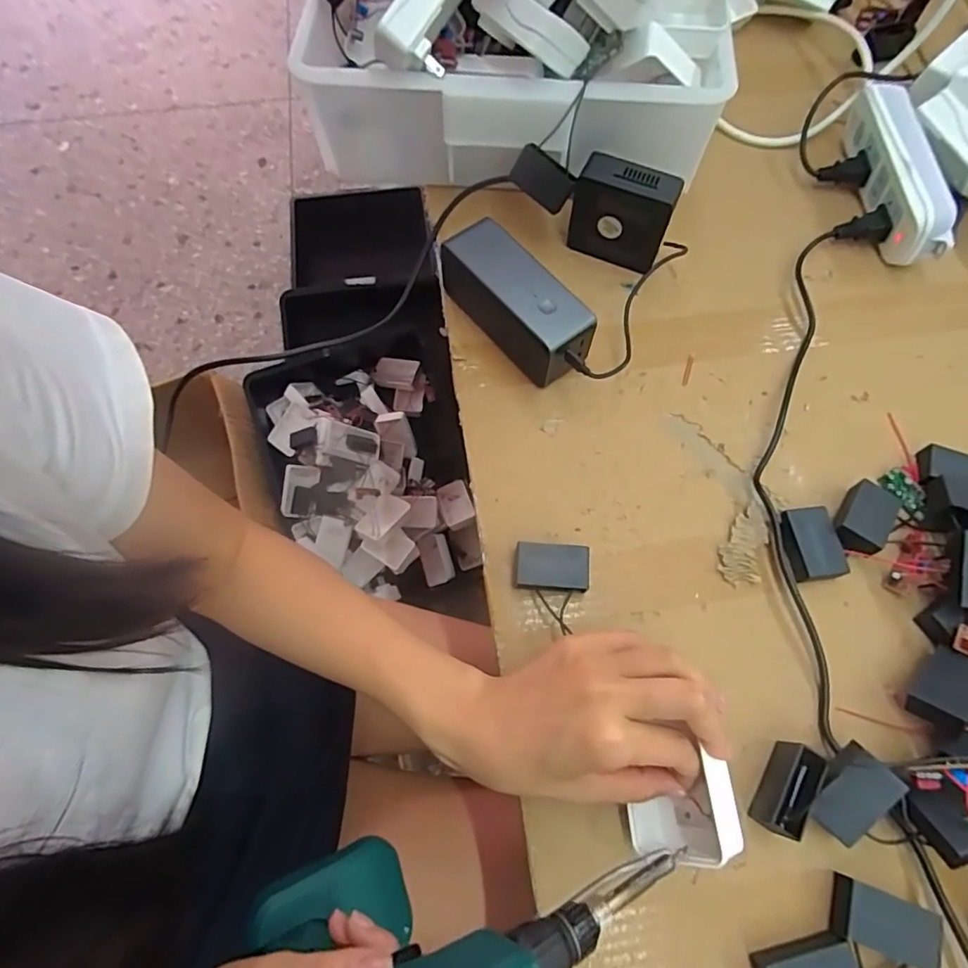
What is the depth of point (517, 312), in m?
0.41
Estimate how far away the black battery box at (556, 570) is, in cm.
37.5
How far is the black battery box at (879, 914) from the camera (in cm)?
30.4
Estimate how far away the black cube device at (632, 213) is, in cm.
45.3
